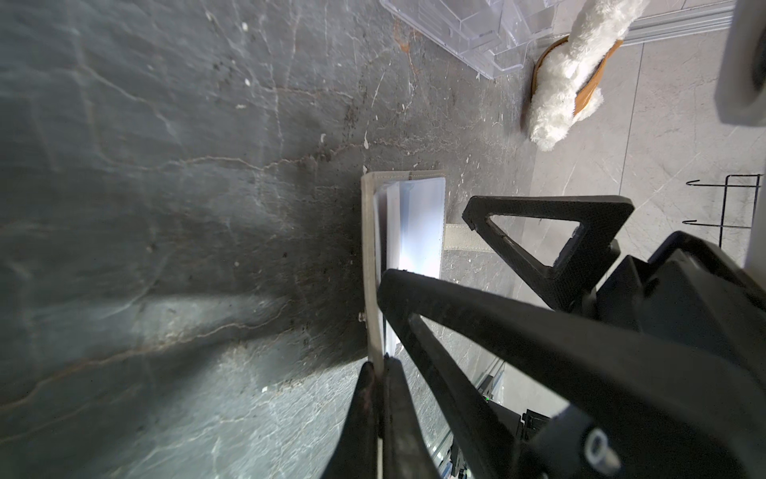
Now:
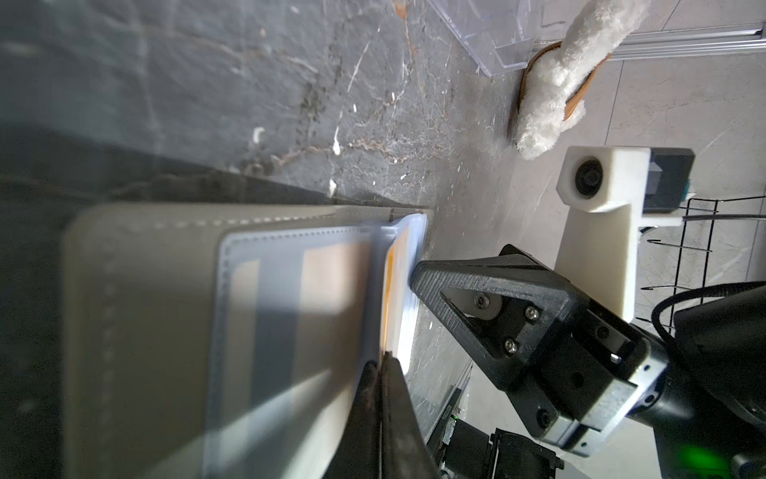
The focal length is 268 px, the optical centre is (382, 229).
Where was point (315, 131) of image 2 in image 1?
[353, 134]
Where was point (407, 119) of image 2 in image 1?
[415, 122]
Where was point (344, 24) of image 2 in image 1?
[367, 66]
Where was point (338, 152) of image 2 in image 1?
[367, 147]
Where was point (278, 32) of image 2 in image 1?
[331, 79]
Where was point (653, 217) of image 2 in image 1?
moved
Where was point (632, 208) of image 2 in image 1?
moved
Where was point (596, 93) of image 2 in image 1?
[616, 78]
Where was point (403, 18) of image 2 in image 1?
[407, 52]
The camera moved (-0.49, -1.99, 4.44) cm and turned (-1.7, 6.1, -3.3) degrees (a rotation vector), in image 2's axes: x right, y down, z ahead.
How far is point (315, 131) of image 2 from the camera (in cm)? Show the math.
In image 1: (353, 134)
Lens distortion: small
Corrected for the turn = (353, 134) rotated by (1.7, -6.1, 3.3) degrees = (329, 121)
Parallax in x = 329 − 315 = 14 px
Pixels from centre = 329 − 382 = -53 px
Depth = (focal length × move right − pixels from centre × move ahead) / parallax = (268 × (-0.49) − (-53) × 4.44) / 14 = (-131.32 − (-235.32)) / 14 = 104 / 14 = 7.4 cm
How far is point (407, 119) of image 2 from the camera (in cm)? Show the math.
In image 1: (415, 122)
Lens distortion: small
Corrected for the turn = (415, 122) rotated by (1.7, -6.1, 3.3) degrees = (393, 115)
Parallax in x = 393 − 407 = -14 px
Pixels from centre = 393 − 382 = 11 px
Depth = (focal length × move right − pixels from centre × move ahead) / parallax = (268 × (-0.49) − 11 × 4.44) / (-14) = (-131.32 − 48.84) / (-14) = -180.16 / (-14) = 12.9 cm
